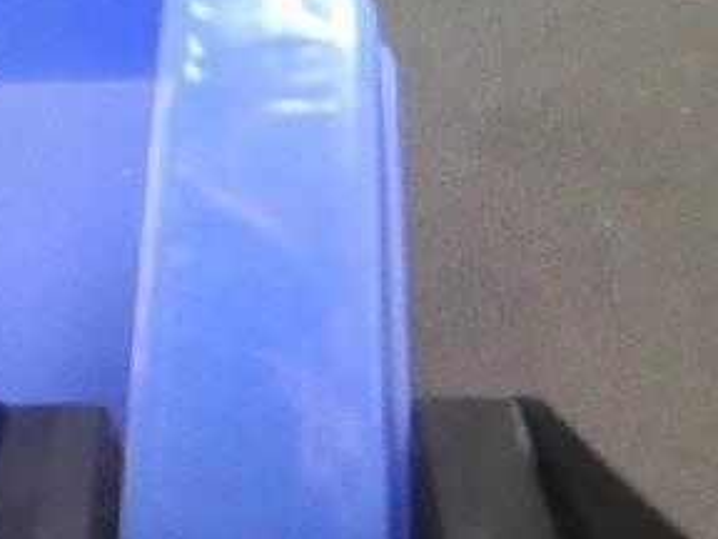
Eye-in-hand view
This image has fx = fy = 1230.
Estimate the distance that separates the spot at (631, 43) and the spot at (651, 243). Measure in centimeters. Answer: My estimate is 10.2cm.
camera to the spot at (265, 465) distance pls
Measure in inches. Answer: Close to 4.0in.
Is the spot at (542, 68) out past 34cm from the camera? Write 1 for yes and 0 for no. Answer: 1
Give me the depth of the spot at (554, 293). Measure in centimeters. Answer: I'd say 47.2cm.
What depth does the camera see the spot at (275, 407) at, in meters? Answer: Maybe 0.104m.
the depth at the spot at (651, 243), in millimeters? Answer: Approximately 483mm.
